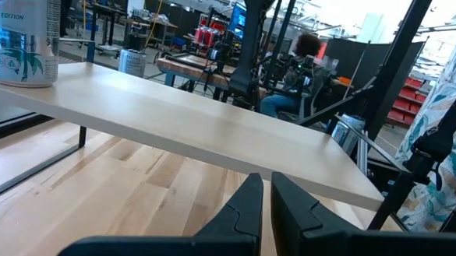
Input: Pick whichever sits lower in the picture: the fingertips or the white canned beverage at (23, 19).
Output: the fingertips
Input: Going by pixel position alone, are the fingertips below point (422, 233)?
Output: no
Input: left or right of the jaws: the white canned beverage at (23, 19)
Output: left
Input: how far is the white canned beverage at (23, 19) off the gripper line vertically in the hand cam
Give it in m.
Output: up 0.080 m
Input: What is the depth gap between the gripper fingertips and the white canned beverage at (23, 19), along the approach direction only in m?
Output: about 0.131 m
